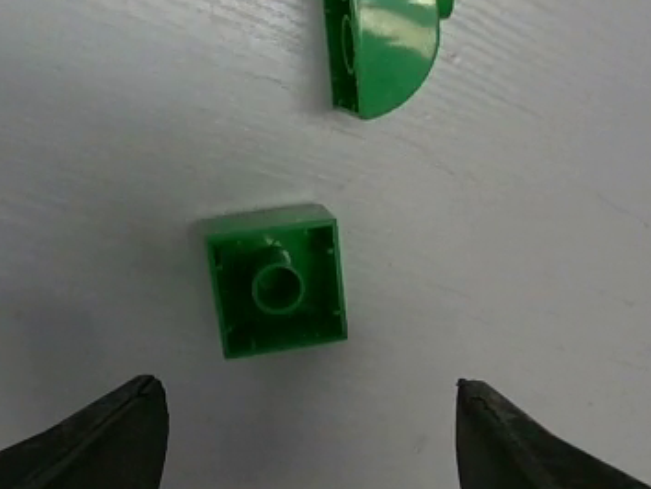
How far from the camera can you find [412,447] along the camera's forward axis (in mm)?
219

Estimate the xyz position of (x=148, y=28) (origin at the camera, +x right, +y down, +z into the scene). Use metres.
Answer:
(-0.042, -0.051, 0.177)

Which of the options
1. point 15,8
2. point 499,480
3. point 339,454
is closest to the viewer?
point 499,480

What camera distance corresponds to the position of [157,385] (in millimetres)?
144

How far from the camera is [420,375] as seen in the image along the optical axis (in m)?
0.213

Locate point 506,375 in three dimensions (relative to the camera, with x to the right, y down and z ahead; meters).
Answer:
(0.056, 0.040, 0.218)

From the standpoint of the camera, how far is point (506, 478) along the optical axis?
0.329ft

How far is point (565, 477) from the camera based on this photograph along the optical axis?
8.9 cm

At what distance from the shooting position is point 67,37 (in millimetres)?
175

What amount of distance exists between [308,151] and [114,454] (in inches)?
3.95

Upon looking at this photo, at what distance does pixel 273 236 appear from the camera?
0.583 ft

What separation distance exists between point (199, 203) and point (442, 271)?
70 mm

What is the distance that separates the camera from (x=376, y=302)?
20.5 centimetres

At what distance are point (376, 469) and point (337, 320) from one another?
64mm

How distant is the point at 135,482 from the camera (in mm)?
125

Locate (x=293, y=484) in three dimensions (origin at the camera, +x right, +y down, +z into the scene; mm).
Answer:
(-10, 73, 215)

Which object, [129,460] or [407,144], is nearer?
[129,460]

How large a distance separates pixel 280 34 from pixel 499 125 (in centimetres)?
6.3

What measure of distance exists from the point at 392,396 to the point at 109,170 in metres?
0.102

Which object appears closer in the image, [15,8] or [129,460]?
[129,460]

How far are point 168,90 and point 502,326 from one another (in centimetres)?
11.5

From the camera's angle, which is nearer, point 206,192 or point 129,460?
point 129,460

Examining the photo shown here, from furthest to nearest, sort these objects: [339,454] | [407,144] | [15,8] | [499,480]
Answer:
[339,454], [407,144], [15,8], [499,480]
